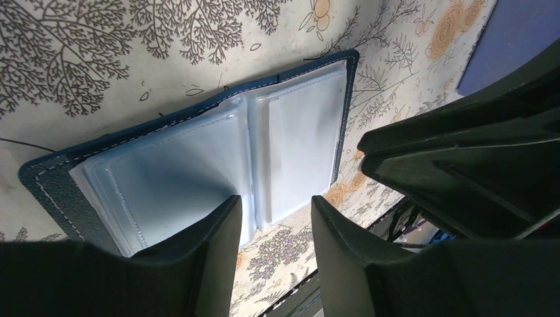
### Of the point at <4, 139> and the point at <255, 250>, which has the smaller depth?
the point at <4, 139>

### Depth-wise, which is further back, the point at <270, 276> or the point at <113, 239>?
the point at <270, 276>

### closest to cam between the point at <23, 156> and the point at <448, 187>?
the point at <23, 156>

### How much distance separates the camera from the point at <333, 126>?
17.5 centimeters

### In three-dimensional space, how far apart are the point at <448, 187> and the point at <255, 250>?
13.5 centimeters

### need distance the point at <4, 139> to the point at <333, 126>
14.7 centimeters

